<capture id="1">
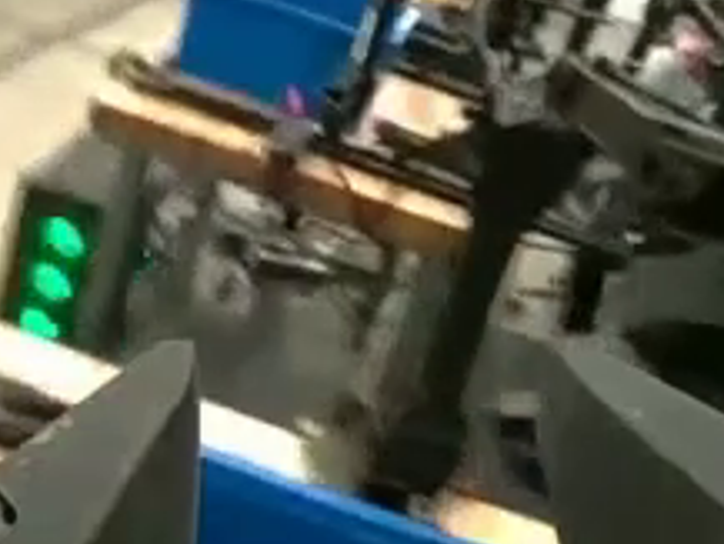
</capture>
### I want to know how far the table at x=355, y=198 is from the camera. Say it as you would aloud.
one hundred eighty-five centimetres

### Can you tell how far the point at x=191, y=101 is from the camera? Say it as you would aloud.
two hundred two centimetres

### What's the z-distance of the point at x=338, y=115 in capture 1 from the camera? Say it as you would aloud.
one hundred ninety-five centimetres

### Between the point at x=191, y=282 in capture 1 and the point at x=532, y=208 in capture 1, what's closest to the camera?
the point at x=532, y=208 in capture 1

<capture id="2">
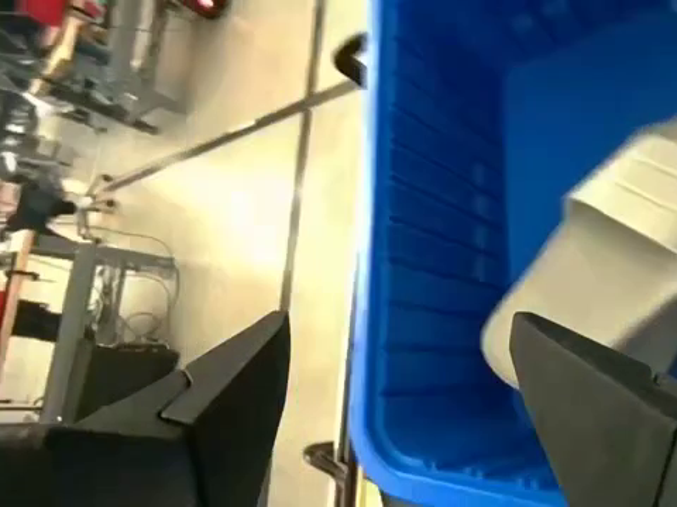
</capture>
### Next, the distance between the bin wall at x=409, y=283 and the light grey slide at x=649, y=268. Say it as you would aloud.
seventeen centimetres

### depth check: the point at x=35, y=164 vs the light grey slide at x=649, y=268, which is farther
the point at x=35, y=164

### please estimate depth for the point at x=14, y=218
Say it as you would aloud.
three hundred sixty-one centimetres

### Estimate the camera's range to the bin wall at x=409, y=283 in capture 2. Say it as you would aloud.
thirty-five centimetres

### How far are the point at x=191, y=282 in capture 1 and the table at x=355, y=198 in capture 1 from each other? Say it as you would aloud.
one hundred sixteen centimetres

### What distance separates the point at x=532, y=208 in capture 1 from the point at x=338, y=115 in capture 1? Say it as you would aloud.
one hundred twenty centimetres

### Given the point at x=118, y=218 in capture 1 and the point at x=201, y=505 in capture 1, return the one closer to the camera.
the point at x=201, y=505 in capture 1

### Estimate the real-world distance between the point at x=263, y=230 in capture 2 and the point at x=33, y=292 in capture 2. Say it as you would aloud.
one hundred forty-one centimetres

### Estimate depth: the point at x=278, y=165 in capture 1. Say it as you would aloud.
one hundred eighty-six centimetres

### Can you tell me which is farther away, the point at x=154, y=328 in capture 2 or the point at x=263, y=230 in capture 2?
the point at x=154, y=328 in capture 2

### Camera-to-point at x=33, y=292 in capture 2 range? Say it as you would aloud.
two hundred seventy-two centimetres

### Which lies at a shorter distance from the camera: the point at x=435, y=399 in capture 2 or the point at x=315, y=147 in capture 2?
the point at x=435, y=399 in capture 2

